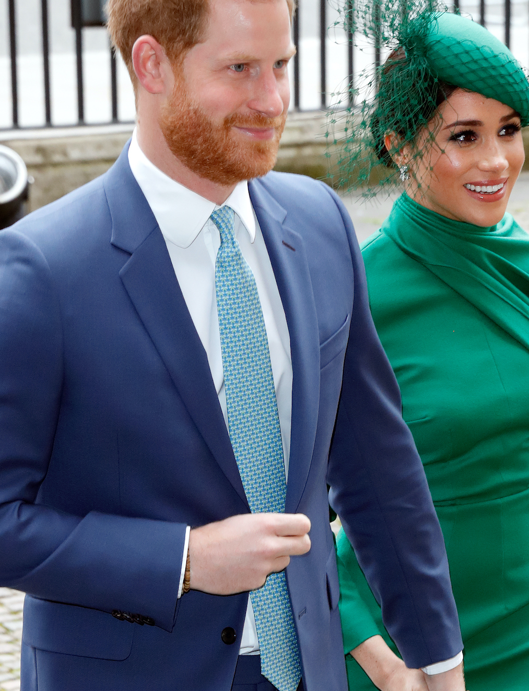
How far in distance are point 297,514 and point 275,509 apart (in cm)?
13

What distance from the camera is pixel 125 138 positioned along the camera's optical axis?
10540 millimetres

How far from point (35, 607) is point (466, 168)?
1.19 metres

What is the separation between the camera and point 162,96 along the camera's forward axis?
6.41 feet

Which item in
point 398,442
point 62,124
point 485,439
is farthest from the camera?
point 62,124

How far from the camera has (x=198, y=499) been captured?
1950 millimetres

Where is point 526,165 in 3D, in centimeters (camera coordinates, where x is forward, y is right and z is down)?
(1238, 207, -143)

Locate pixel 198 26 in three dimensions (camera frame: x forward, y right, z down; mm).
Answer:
(1907, -81, -389)

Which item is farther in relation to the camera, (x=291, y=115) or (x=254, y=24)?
(x=291, y=115)

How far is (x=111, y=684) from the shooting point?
2.00m

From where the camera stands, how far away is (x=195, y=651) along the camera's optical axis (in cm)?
201

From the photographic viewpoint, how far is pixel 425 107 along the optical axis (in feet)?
9.16

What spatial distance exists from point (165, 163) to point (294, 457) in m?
0.41

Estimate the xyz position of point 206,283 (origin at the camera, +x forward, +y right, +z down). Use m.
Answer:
(2.04, -0.08, -0.08)

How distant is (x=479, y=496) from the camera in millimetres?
2730

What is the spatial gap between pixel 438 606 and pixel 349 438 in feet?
0.95

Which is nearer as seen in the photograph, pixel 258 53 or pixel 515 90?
pixel 258 53

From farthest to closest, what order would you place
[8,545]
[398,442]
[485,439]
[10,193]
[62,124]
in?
[62,124]
[10,193]
[485,439]
[398,442]
[8,545]

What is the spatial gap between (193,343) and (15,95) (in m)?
8.45

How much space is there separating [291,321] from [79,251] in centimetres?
30

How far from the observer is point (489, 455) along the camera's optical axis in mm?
2708

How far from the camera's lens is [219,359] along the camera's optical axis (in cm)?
202

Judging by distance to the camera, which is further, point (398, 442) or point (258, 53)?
point (398, 442)
